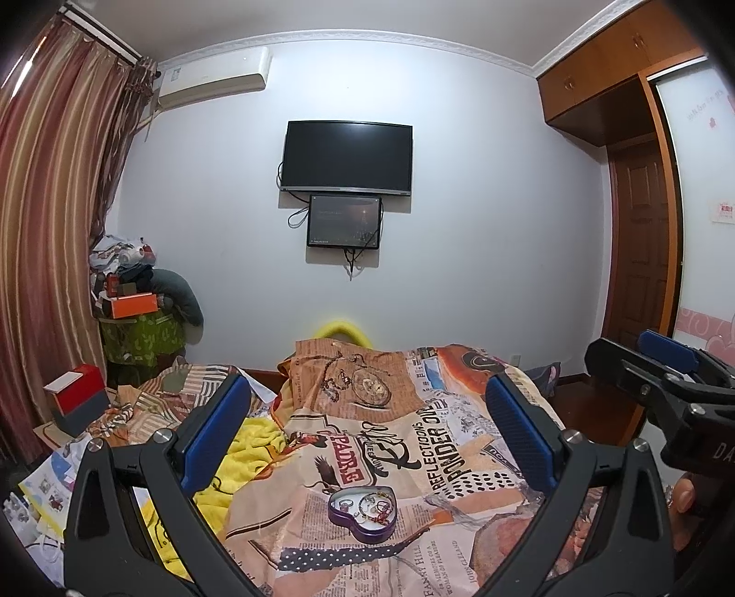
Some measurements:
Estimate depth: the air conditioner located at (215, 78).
~1.22 m

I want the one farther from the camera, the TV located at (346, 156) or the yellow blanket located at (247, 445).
The TV

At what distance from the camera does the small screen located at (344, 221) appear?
~1.51 m

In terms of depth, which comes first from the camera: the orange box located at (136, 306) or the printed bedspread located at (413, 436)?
The printed bedspread

